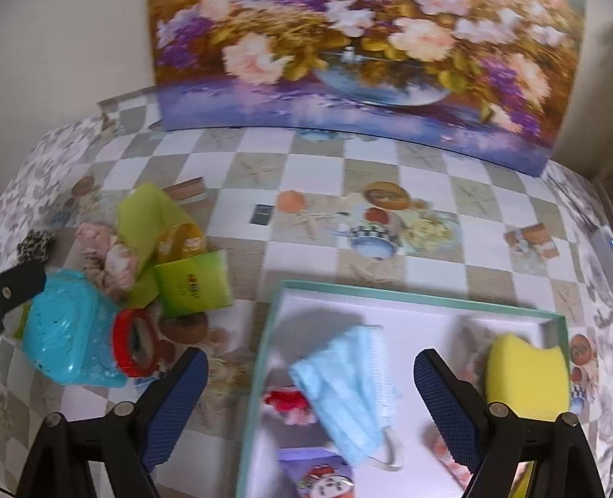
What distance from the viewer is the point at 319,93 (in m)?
0.317

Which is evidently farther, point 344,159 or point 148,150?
point 148,150

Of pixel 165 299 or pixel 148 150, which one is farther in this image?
pixel 148 150

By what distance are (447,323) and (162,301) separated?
249 millimetres

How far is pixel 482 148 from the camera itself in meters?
0.323

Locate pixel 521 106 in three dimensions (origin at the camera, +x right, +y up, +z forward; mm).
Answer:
(287, 201, 264)

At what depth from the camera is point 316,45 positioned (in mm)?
273

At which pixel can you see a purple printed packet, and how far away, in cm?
(321,490), 13.4 cm

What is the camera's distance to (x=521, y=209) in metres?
0.291

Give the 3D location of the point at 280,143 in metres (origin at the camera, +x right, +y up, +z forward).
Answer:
(-0.032, 0.133, 0.340)

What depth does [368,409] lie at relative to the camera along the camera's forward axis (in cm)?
16.7

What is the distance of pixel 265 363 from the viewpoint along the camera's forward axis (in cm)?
19.5

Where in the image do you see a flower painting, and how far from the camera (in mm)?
(363, 37), 259 mm

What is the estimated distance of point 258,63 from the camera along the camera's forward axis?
11.61 inches

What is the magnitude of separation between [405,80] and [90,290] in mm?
384

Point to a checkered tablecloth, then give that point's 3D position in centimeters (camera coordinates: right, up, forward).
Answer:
[303,153], at (-0.3, 11.5, 32.9)

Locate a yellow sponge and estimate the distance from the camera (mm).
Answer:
(526, 375), 155 mm

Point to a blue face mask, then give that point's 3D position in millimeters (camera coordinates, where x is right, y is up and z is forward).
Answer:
[345, 393], at (25, -92, 164)

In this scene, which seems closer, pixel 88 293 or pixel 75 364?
pixel 75 364

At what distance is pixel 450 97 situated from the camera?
0.288 m

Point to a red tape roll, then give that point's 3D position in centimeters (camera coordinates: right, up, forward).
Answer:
[133,342], at (-14.0, -7.3, 18.8)

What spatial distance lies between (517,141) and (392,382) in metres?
0.365

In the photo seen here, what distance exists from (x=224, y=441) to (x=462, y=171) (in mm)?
396
